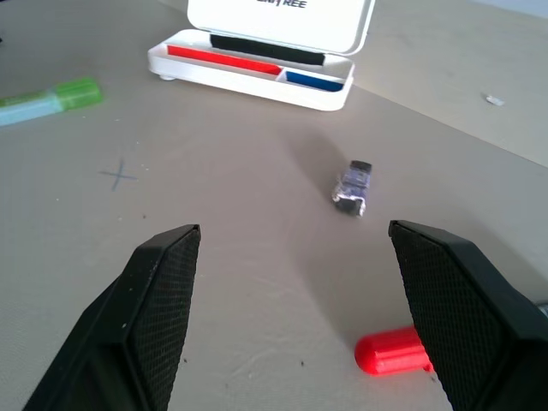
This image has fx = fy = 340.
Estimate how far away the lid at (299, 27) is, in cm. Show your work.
Real size ≈ 18.0 cm
Opposite edges: (197, 27), (366, 27)
Size in pixels = 366 - 197 = 169 px
Depth = focal length · real size / size in pixels = 340 · 18.0 / 169 = 36.2 cm
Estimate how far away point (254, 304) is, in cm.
19.5
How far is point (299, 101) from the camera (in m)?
0.317
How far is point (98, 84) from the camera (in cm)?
34.6
